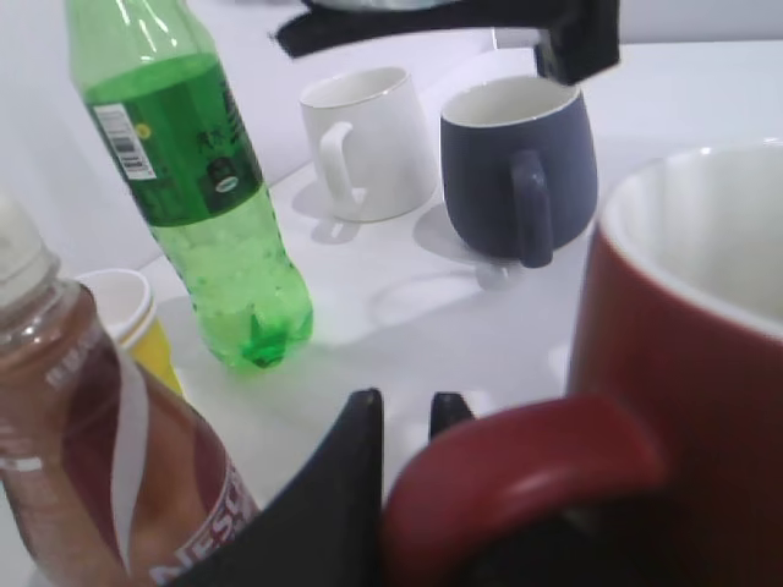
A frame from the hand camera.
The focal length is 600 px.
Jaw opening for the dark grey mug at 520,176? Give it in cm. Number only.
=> 8.3
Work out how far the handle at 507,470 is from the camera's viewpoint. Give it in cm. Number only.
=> 6.8
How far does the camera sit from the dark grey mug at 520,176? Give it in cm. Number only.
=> 29.9
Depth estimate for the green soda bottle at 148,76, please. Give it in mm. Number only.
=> 240
